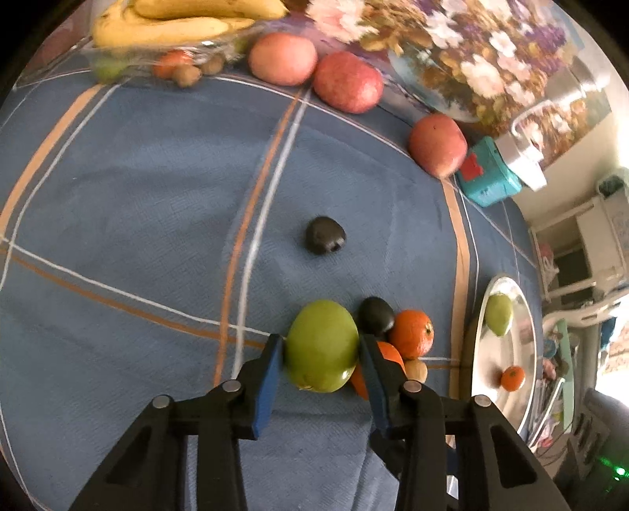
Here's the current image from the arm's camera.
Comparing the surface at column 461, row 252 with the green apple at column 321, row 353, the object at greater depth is the surface at column 461, row 252.
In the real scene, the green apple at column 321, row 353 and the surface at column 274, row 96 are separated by 0.222 m, point to point.
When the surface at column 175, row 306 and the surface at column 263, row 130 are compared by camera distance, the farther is the surface at column 263, row 130.
